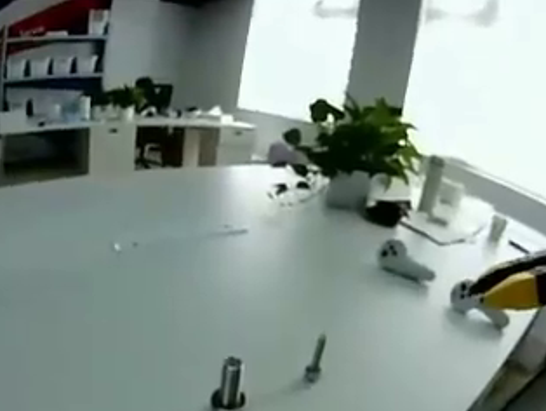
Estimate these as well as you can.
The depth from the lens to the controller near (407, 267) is twenty-nine inches.
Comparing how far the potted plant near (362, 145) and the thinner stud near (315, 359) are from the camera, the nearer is the thinner stud.
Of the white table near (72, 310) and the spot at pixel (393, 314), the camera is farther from the spot at pixel (393, 314).
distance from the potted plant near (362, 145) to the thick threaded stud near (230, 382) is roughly thirty-five inches
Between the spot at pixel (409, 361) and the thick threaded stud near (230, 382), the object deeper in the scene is the spot at pixel (409, 361).
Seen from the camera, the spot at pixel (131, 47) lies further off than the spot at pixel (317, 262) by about one hundred fifty-nine inches.
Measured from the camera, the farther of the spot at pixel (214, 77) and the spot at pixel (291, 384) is the spot at pixel (214, 77).
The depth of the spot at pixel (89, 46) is one hundred seventy-seven inches.
